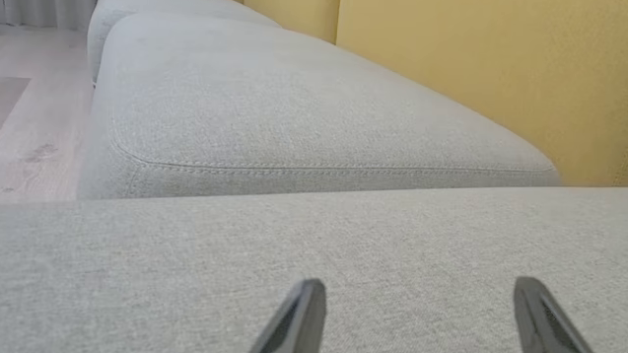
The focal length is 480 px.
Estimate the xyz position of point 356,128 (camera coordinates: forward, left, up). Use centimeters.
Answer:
(54.8, -4.8, 5.2)

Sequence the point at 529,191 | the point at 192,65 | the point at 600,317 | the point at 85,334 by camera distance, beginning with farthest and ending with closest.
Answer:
the point at 192,65 > the point at 529,191 > the point at 600,317 > the point at 85,334

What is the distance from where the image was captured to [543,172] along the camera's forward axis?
594 millimetres

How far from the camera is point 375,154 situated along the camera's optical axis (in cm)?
51.8

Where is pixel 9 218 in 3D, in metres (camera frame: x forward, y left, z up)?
(0.241, 0.133, -0.020)

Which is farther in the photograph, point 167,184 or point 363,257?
point 167,184

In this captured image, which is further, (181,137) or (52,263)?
(181,137)

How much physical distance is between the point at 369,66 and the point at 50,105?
117.5 centimetres

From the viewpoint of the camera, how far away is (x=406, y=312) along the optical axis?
0.564 feet

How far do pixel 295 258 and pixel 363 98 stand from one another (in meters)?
0.46

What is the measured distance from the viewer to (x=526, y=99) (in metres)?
0.75

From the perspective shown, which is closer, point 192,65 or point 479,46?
point 192,65

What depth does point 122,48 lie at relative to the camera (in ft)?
3.00

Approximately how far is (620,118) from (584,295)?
0.51 meters

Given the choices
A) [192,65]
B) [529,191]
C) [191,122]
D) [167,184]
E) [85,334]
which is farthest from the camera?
[192,65]

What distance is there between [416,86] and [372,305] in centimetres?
76.2

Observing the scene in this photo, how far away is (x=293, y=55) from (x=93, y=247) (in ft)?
2.35

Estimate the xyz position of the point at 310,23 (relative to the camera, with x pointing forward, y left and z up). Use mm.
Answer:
(1703, 2, 494)

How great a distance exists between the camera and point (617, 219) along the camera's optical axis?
0.988 ft

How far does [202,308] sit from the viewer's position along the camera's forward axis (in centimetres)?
17.0

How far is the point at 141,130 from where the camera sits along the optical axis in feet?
1.65

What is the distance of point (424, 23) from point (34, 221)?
967 mm

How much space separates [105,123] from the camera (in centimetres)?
55.7
